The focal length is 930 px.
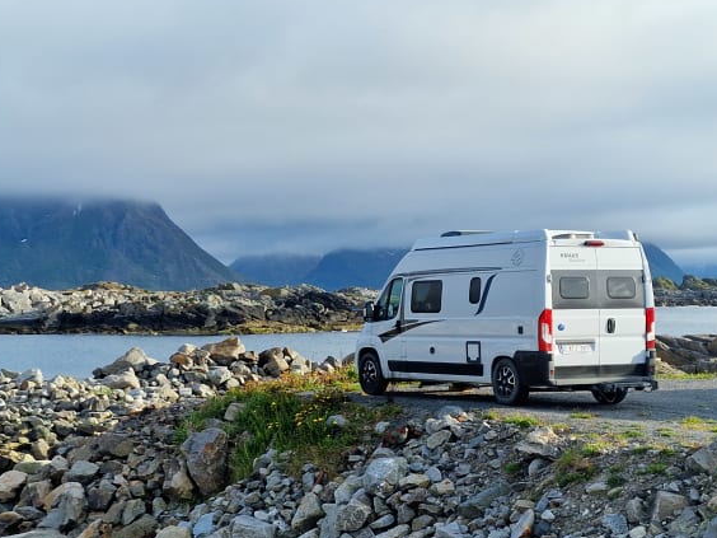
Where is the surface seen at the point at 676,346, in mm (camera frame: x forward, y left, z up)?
(35477, -12085, -2946)

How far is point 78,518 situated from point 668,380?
538 inches

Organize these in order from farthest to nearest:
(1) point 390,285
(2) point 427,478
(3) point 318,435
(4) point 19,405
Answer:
(4) point 19,405 → (1) point 390,285 → (3) point 318,435 → (2) point 427,478

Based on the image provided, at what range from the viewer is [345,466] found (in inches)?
558

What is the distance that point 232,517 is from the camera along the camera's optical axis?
1386 cm

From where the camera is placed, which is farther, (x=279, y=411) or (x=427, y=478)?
(x=279, y=411)

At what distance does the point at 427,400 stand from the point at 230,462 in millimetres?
3763

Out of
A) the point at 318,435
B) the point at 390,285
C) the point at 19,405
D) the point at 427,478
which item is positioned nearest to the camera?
the point at 427,478

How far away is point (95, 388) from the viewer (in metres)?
30.2

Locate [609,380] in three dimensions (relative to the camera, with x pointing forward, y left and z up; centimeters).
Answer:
(1607, -432, -193)

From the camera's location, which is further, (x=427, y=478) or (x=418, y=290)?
(x=418, y=290)

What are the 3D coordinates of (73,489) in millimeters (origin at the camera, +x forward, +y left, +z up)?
(15969, 4891, -3770)

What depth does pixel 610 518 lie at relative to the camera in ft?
32.3

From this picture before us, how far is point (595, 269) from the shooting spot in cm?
1607

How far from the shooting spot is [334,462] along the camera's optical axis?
561 inches

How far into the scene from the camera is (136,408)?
25.9 meters

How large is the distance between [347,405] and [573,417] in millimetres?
4097

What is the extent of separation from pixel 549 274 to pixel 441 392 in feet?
13.9

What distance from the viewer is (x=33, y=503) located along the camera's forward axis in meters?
16.7

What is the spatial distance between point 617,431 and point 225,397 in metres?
8.38

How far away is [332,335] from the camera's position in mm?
71577

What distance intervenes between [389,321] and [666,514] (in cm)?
901

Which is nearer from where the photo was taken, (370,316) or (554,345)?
(554,345)
